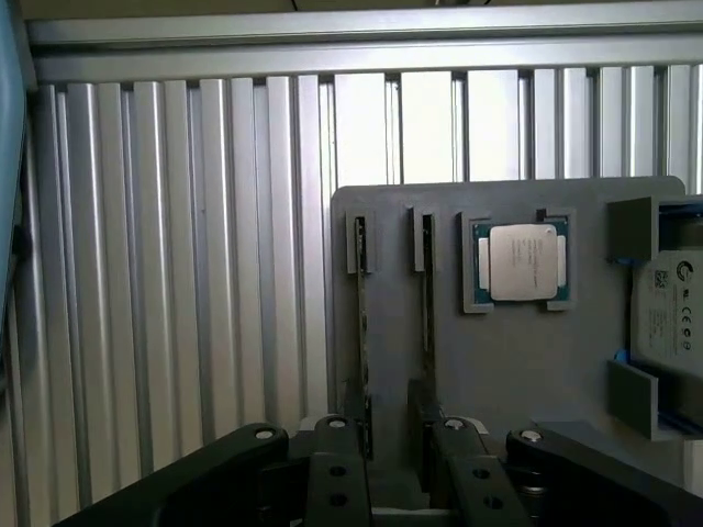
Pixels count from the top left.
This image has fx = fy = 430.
[request] Length of the straight line joining the gray holder located at column 516, row 363 and the ram located at column 361, row 331, in centimetres? Spell it out.
[reply] Ten centimetres
[request] Length of the straight line joining the point at column 476, row 296 and the point at column 324, row 490, in centimetres? Spell it out.
[reply] Eighteen centimetres
[request] Length of the straight line joining the point at column 103, row 38 and the point at column 464, row 97, in centimetres? Spell it out.
[reply] Twenty-two centimetres
